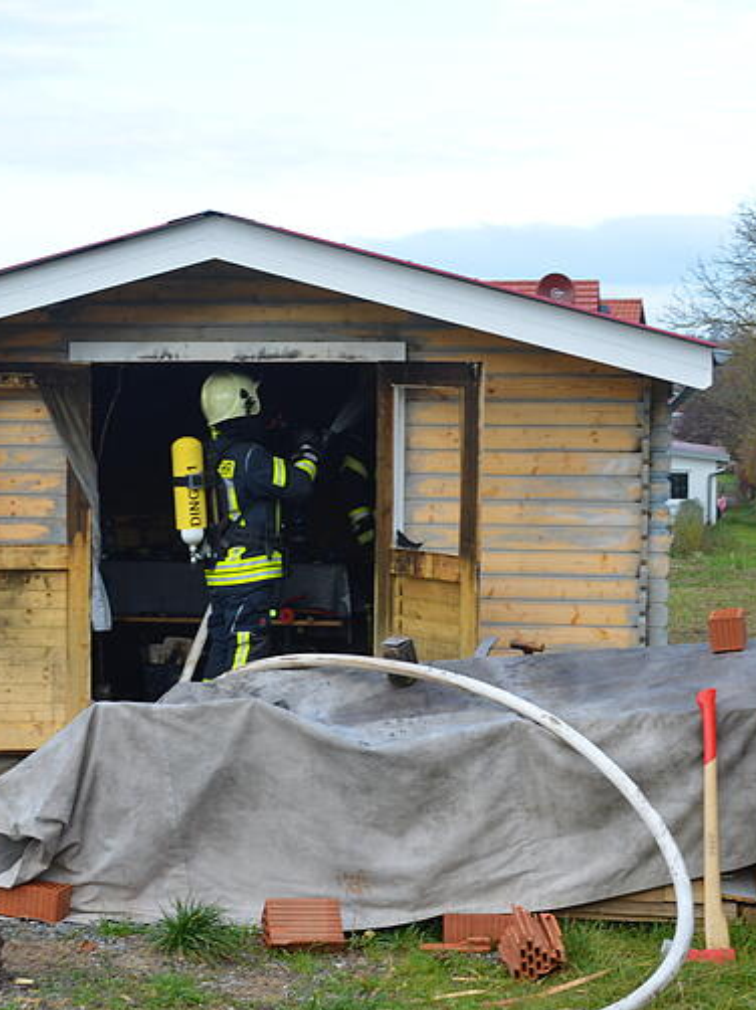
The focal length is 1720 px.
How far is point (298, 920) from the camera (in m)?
6.855
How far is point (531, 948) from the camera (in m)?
6.508
